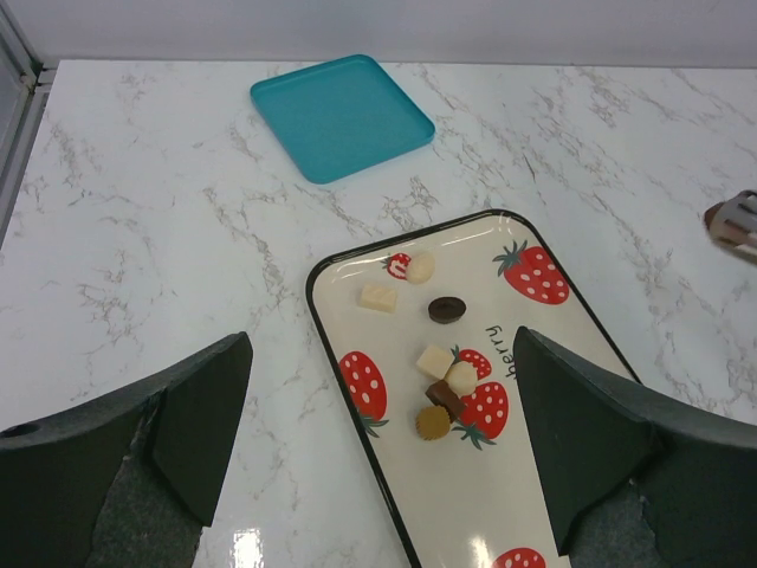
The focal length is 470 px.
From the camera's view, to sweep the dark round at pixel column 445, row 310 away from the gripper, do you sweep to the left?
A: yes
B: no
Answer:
B
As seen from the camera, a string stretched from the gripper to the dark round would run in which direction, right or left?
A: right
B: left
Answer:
A
